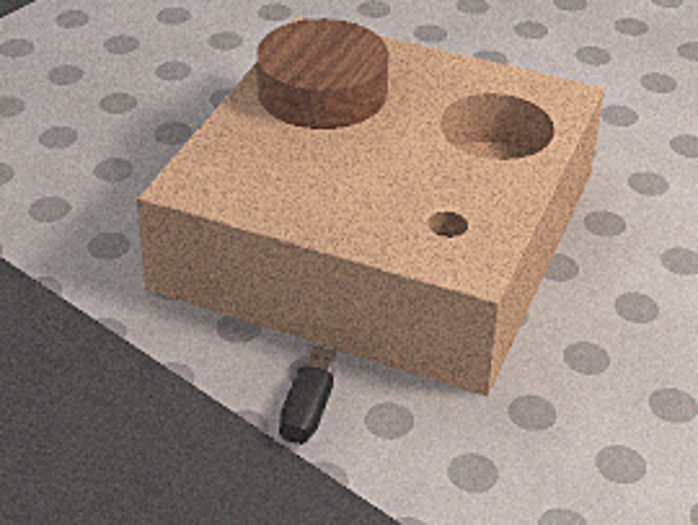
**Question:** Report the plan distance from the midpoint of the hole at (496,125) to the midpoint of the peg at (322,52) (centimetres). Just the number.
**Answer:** 7.2

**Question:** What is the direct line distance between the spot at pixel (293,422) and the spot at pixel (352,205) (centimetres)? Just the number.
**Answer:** 8.4

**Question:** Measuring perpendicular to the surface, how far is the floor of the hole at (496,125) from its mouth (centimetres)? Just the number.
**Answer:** 2.4

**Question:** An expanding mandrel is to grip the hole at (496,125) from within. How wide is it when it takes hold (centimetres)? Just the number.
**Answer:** 4.5

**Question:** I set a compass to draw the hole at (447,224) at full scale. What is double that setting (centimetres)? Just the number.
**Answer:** 1.5

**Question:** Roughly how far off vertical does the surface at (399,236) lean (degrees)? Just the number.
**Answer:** 90

